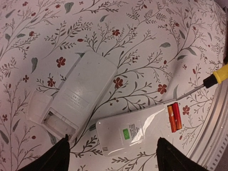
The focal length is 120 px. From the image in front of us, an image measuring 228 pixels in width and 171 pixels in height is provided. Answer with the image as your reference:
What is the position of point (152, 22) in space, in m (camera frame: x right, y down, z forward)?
(0.078, -0.121, 0.212)

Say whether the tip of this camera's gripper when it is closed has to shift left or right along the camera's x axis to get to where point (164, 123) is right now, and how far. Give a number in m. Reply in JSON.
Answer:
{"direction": "right", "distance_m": 0.074}

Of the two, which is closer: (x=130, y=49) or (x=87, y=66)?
(x=87, y=66)

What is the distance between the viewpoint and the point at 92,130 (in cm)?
16.5

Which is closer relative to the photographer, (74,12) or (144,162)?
(144,162)

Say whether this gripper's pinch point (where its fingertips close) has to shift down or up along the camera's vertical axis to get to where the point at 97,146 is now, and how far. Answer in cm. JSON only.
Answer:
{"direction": "down", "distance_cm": 4.0}

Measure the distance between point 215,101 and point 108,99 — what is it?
23.3 centimetres

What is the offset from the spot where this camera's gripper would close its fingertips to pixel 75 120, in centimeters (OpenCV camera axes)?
(-4.9, -0.4, 5.5)

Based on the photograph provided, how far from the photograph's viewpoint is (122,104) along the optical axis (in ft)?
0.58

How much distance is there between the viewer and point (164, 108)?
0.546 ft

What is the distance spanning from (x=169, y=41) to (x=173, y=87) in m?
0.09

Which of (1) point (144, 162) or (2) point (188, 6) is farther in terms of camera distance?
(2) point (188, 6)

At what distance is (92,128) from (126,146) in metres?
0.06

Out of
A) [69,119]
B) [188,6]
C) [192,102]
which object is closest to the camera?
[69,119]

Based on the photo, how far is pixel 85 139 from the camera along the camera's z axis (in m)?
0.16

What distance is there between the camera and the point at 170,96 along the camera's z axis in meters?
0.19

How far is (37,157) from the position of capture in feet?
0.48

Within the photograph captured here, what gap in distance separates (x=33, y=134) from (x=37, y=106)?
4.8 cm

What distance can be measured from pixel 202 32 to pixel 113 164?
346 mm

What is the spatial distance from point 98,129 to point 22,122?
129mm

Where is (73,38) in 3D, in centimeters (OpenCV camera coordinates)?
(-6.6, -7.7, 18.8)

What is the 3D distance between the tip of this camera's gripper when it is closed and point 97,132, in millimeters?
60

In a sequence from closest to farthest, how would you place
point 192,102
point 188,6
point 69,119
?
1. point 69,119
2. point 192,102
3. point 188,6

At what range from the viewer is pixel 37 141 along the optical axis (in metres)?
0.15

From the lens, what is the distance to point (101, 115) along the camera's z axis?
0.561 ft

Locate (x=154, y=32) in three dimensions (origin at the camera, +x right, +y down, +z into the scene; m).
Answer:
(0.078, -0.097, 0.207)

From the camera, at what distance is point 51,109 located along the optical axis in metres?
0.15
